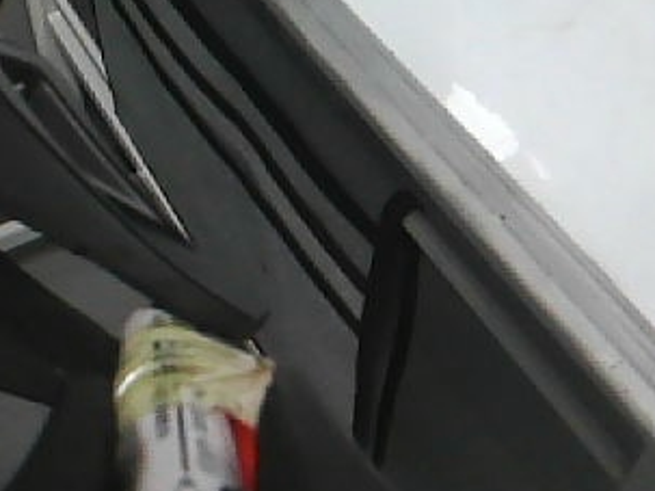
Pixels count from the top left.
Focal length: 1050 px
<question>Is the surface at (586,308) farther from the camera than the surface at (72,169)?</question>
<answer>yep</answer>
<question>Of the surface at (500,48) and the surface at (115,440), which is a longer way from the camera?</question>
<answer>the surface at (500,48)</answer>
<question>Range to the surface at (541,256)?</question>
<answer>approximately 11.9 inches</answer>
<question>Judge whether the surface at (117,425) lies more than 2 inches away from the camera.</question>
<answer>yep</answer>
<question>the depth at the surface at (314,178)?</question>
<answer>approximately 21.0 inches</answer>
